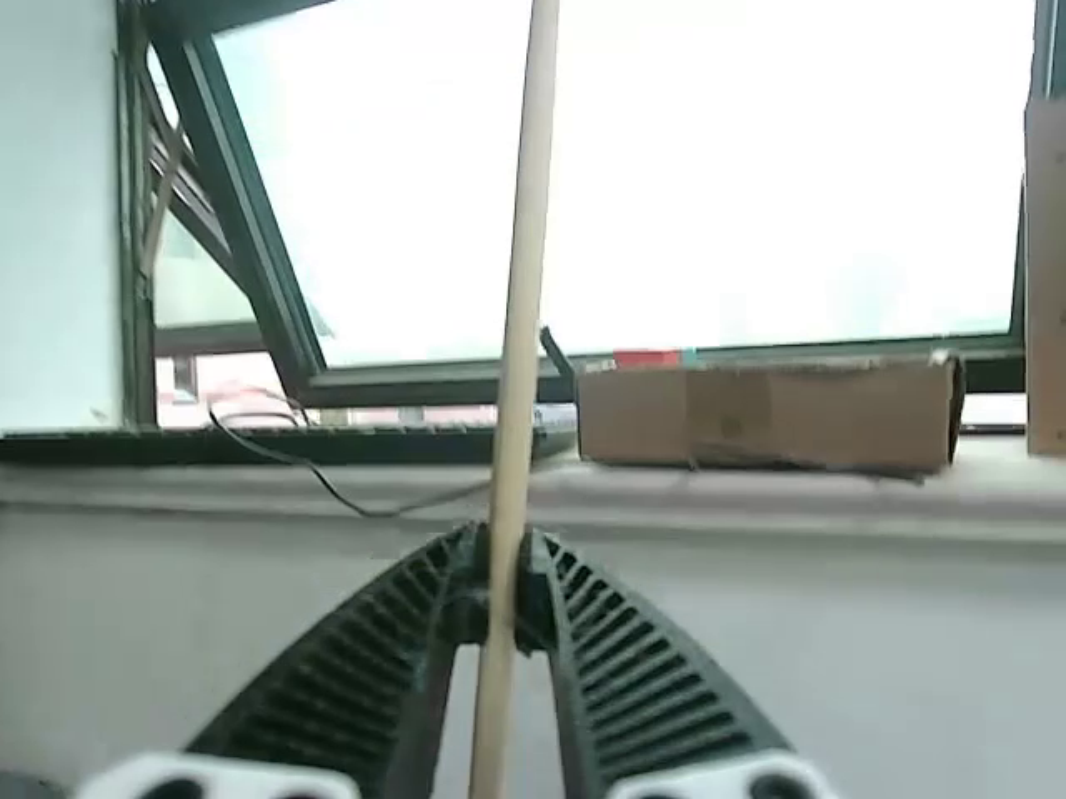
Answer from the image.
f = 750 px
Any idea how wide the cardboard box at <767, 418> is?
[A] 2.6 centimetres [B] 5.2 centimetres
B
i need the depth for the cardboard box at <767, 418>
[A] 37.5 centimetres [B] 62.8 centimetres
A
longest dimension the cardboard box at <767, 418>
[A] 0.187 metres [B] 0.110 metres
A
